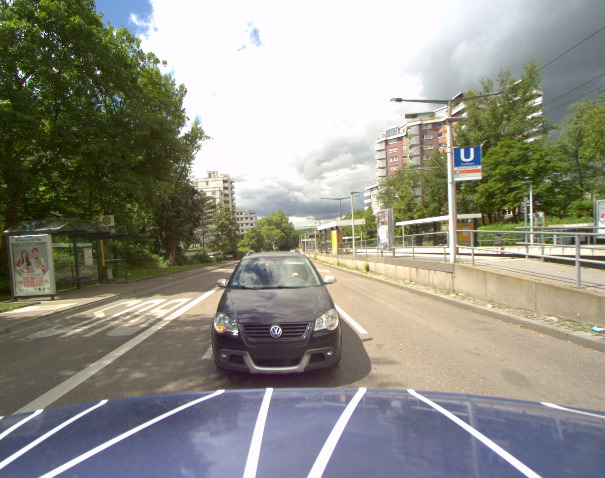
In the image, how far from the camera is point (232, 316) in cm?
321

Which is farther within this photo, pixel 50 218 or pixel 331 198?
pixel 331 198

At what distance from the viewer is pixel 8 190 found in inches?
425

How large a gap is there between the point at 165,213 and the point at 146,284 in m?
15.9

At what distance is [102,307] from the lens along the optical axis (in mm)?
7855

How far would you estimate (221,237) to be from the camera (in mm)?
43947

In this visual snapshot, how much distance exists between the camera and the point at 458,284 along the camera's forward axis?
308 inches

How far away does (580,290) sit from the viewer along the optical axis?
5001mm

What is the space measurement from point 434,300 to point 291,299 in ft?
18.0

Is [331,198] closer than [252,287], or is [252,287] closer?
[252,287]

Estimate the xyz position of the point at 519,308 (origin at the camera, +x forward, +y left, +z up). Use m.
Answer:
(6.03, -4.25, -1.40)

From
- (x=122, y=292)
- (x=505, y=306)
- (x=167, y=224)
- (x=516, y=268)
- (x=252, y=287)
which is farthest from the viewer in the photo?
(x=167, y=224)

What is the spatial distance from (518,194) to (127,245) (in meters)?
50.3

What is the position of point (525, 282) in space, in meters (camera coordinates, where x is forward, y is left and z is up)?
(6.37, -4.59, -0.93)

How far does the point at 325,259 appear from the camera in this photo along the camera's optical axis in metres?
29.0

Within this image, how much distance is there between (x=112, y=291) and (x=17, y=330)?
5840mm

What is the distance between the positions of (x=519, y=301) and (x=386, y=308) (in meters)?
2.62

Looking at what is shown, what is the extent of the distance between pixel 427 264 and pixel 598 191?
54106 millimetres

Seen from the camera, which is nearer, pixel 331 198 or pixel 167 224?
pixel 167 224

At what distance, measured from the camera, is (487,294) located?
6850 millimetres

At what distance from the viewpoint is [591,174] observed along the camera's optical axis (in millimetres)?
46270

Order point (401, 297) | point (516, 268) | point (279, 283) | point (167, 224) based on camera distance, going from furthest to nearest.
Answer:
point (167, 224), point (401, 297), point (516, 268), point (279, 283)

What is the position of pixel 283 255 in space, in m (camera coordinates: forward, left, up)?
(19.27, 1.53, -1.20)
